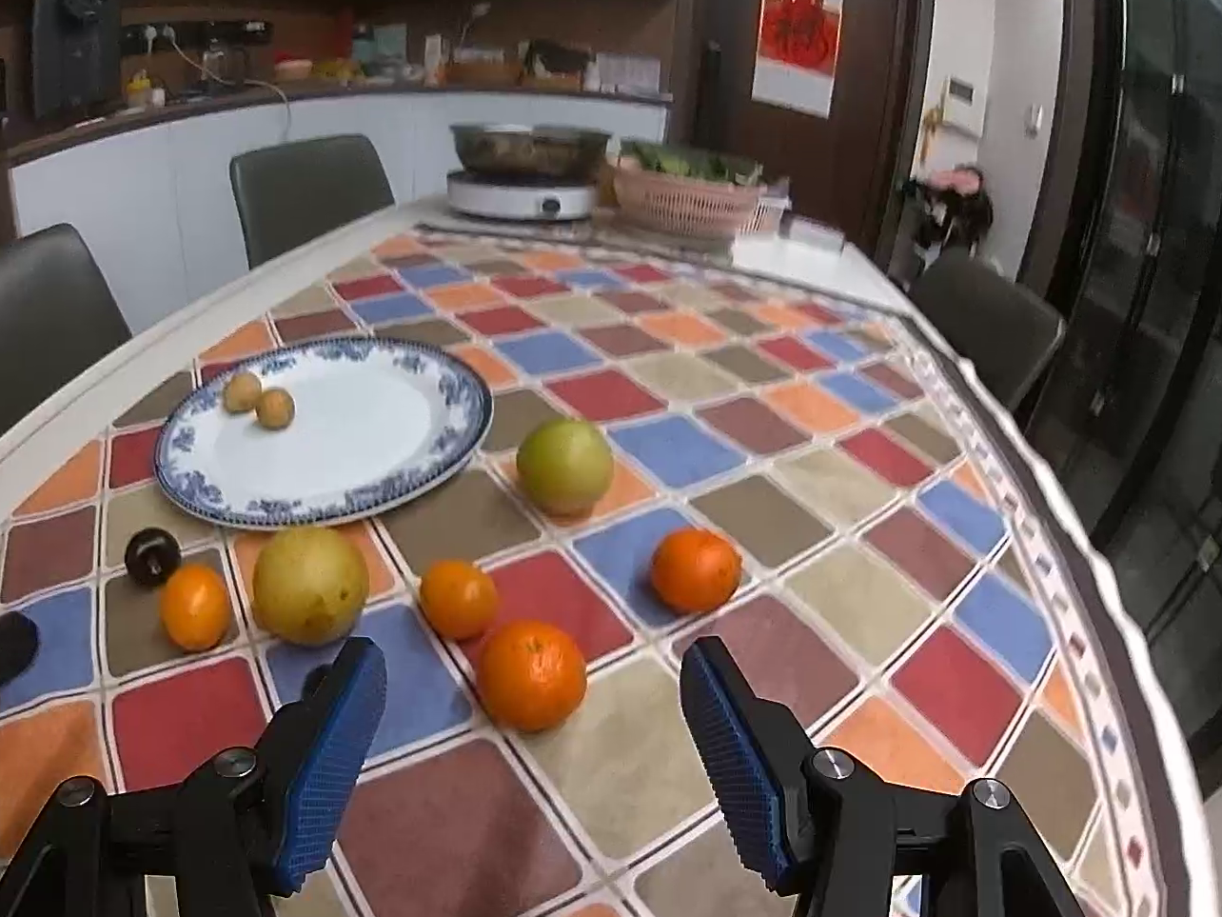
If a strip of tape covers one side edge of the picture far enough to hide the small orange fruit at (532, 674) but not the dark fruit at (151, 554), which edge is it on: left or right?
right

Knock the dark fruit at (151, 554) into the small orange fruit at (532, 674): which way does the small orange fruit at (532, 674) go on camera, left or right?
right

